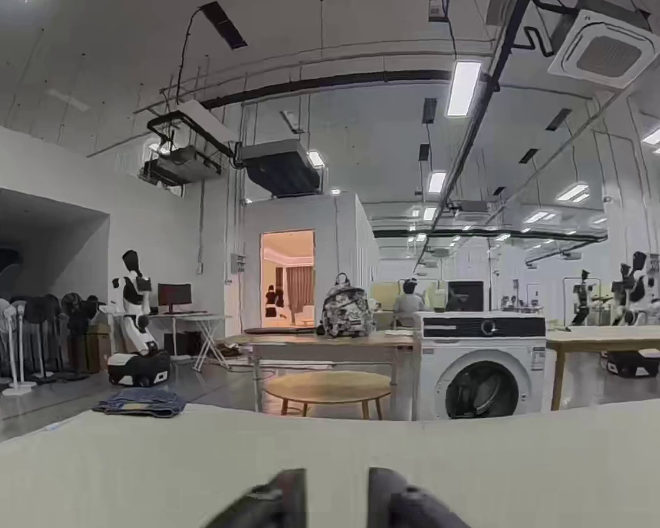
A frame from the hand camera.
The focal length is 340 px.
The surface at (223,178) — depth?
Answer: ~6.37 m
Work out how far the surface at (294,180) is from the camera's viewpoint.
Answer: ~6.04 m
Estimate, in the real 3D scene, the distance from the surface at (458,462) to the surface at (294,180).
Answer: ~5.86 m
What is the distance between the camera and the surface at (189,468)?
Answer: ~0.55 m
